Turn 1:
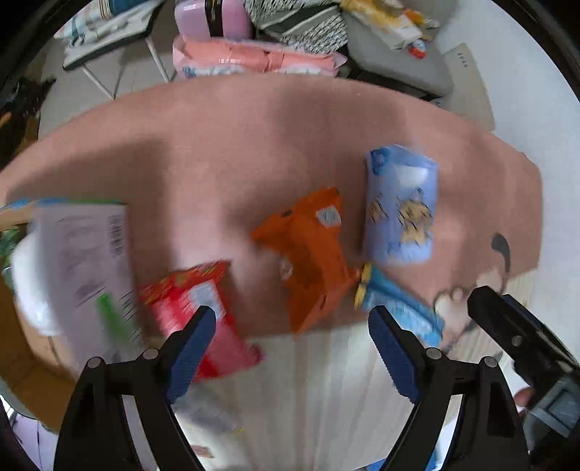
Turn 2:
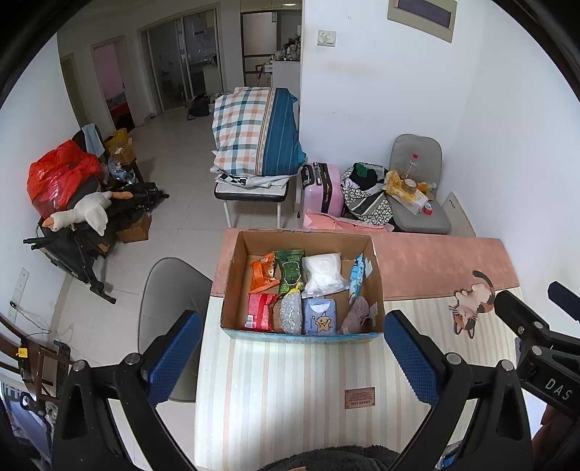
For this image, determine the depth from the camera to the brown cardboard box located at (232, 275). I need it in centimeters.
48.1
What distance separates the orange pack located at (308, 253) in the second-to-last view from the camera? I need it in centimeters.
14.6
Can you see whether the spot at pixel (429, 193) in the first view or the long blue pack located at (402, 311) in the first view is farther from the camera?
long blue pack located at (402, 311) in the first view
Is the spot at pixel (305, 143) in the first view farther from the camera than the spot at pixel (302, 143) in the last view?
no
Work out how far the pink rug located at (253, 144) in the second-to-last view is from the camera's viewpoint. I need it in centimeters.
15.9
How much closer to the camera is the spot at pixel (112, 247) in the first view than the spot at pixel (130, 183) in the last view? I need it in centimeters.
136.5
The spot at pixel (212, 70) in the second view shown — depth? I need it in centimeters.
278.4
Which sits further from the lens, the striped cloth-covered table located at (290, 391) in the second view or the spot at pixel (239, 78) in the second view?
spot at pixel (239, 78) in the second view
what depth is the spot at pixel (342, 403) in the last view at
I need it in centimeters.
39.5
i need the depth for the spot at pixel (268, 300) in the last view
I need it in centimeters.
49.8
